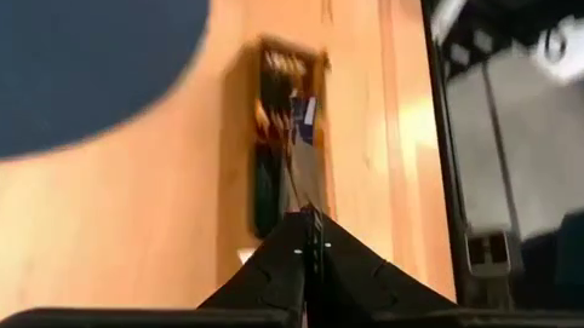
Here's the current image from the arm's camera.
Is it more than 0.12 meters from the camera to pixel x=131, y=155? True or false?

True

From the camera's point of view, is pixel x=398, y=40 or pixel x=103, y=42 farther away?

Probably pixel x=398, y=40.

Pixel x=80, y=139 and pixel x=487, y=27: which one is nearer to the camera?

Pixel x=80, y=139.

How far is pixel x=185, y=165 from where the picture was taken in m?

Its depth is about 0.300 meters.

